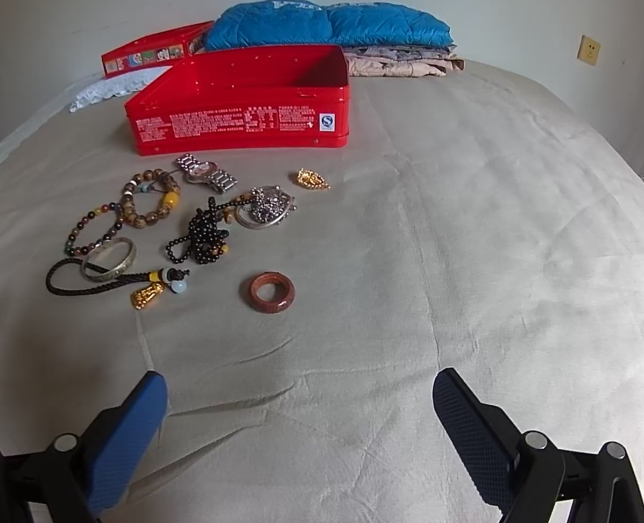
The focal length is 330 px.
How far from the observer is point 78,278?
0.215 m

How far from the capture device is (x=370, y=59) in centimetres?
51.5

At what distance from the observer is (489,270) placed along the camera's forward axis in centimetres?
23.0

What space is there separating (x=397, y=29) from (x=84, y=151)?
559 millimetres

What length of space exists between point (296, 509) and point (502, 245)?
244 millimetres

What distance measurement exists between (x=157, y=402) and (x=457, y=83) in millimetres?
681

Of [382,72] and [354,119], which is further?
[382,72]

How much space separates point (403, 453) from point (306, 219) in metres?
0.183

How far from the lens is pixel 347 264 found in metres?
0.230

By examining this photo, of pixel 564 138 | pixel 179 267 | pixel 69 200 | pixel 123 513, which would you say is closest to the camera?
pixel 123 513

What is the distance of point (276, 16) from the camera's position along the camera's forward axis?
0.509 metres

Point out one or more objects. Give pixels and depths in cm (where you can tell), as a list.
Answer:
- gold pendant [312,177]: 29.0 cm
- gold charm [147,296]: 20.4 cm
- folded blue quilt [331,24]: 50.3 cm
- open red tin box [241,119]: 31.1 cm
- silver bangle [108,259]
- watch [206,174]: 28.9 cm

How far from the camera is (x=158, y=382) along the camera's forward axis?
93 mm

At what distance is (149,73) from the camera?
528mm

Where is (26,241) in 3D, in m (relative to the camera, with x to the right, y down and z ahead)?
(-0.310, -0.026, 0.245)

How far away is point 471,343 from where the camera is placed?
19.0cm

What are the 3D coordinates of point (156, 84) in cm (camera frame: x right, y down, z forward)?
(-21.5, -24.2, 35.6)

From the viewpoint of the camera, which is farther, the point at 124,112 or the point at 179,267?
the point at 124,112
